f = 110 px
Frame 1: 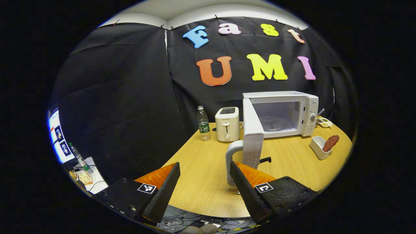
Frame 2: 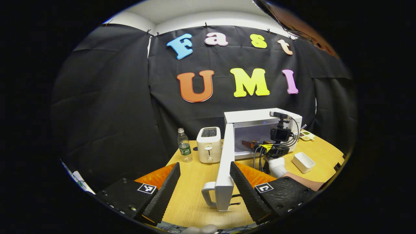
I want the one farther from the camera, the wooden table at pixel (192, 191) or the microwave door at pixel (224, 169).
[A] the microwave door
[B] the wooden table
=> B
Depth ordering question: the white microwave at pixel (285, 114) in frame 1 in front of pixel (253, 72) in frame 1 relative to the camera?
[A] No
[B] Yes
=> B
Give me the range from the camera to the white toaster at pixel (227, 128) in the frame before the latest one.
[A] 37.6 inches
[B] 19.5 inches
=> B
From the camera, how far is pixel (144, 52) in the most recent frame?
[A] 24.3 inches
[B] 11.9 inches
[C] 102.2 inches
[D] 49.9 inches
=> A
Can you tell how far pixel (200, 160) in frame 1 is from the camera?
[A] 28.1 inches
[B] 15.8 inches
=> B
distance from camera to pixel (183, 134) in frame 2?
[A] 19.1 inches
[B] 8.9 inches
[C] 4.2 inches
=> A
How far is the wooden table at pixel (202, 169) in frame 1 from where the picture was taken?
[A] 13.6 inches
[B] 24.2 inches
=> A
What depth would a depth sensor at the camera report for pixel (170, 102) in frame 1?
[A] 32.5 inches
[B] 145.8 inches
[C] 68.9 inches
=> A
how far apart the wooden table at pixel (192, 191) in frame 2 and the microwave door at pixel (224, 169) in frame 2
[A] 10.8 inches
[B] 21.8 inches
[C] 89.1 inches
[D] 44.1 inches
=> A
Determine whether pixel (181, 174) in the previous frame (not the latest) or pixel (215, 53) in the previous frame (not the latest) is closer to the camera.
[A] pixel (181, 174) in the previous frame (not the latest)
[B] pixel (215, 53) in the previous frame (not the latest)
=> A
